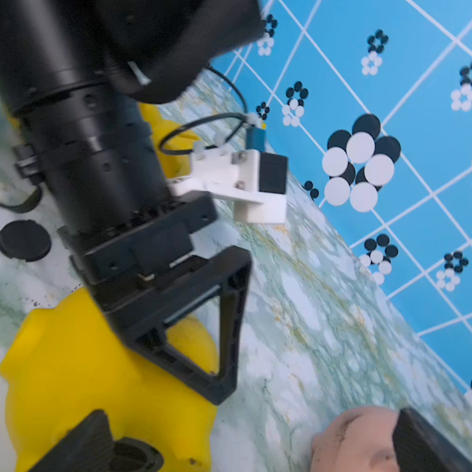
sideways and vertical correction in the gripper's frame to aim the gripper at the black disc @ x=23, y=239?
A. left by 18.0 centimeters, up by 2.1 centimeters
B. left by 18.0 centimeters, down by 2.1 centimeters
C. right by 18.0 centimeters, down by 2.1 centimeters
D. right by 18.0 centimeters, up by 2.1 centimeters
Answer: B
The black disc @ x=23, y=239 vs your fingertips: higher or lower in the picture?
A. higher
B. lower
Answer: A
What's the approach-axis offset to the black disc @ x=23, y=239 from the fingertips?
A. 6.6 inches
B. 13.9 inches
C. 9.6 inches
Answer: A
